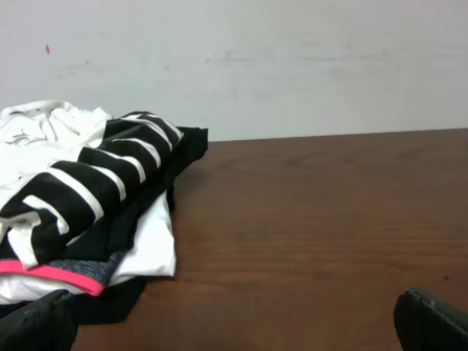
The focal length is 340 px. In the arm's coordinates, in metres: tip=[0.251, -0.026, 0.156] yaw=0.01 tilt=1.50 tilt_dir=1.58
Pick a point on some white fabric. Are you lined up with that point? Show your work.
White fabric: at (148, 260)
Spot straight below the gripper: below the image
Error right in the image ≈ -0.078 m
Error up in the image ≈ 0.162 m
Image right, in the arm's axes = (cos(yaw), sin(yaw)) = (cos(0.01), sin(0.01)) = (1.000, 0.010)
Image up, in the arm's axes = (-sin(yaw), cos(yaw)) = (-0.010, 1.000)
Move = error right × image right + error up × image up = -0.078 × (1.000, 0.010) + 0.162 × (-0.010, 1.000) = (-0.080, 0.161) m
Target = tip + move = (0.251, -0.026) + (-0.080, 0.161) = (0.171, 0.135) m
Distance to move = √((-0.080)² + 0.161²) = 0.180 m
Lined up (within 0.02 m)? 0.180 ≥ 0.02, so no
